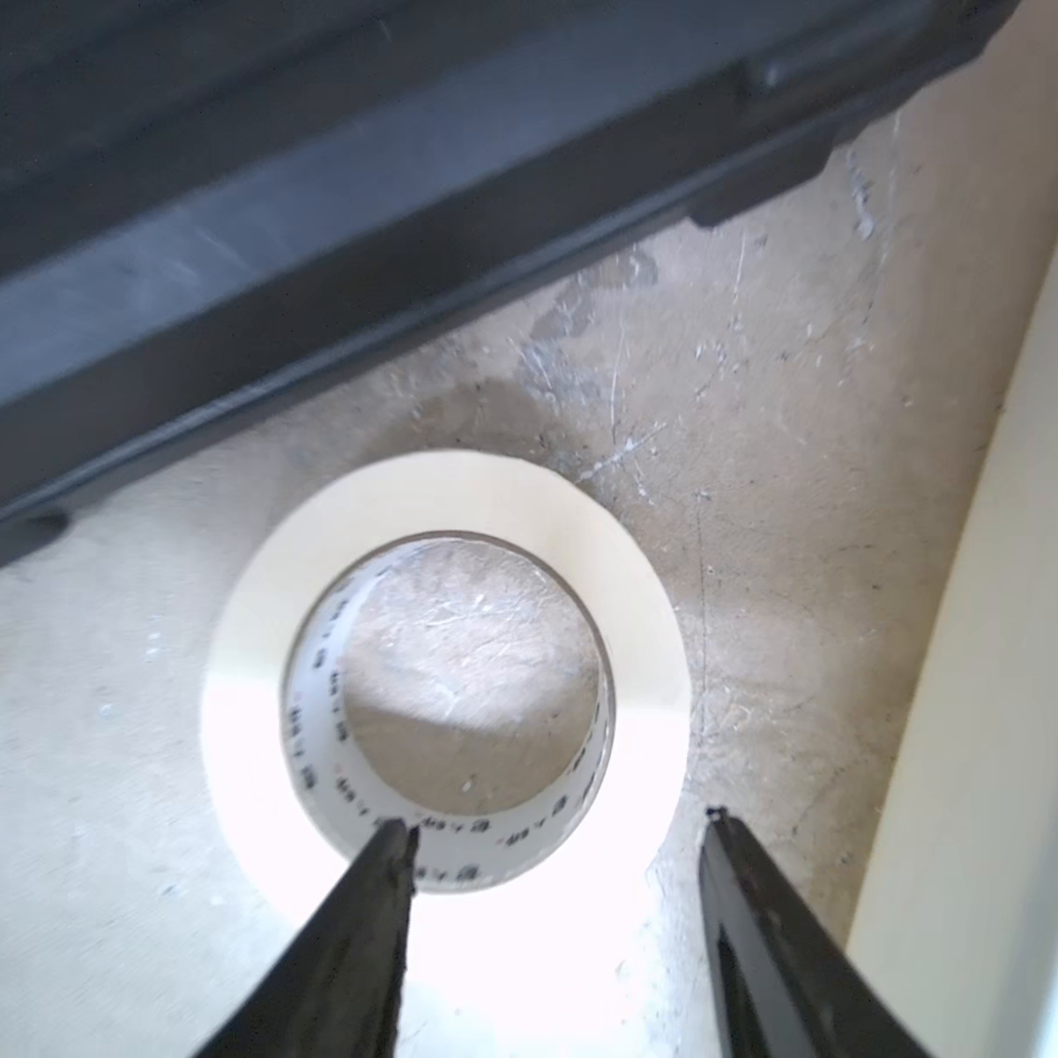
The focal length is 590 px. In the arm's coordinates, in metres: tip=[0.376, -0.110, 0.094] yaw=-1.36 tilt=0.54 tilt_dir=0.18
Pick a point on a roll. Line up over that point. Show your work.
Roll: at (532, 875)
Where the gripper would land: (565, 722)
Error right in the picture ~ -0.008 m
Error up in the picture ~ -0.025 m
Picture right, in the arm's axes = (cos(yaw), sin(yaw)) = (cos(-1.36), sin(-1.36)) = (0.209, -0.978)
Picture up, in the arm's axes = (-sin(yaw), cos(yaw)) = (0.978, 0.209)
Move = error right * picture right + error up * picture up = -0.008 * (0.209, -0.978) + (-0.025) * (0.978, 0.209) = (-0.026, 0.003) m
New position = tip + move = (0.376, -0.110) + (-0.026, 0.003) = (0.350, -0.107) m
Distance to move = sqrt((-0.026)**2 + 0.003**2) = 0.026 m
Lined up before the move (within 0.02 m)? 0.026 >= 0.02, so no
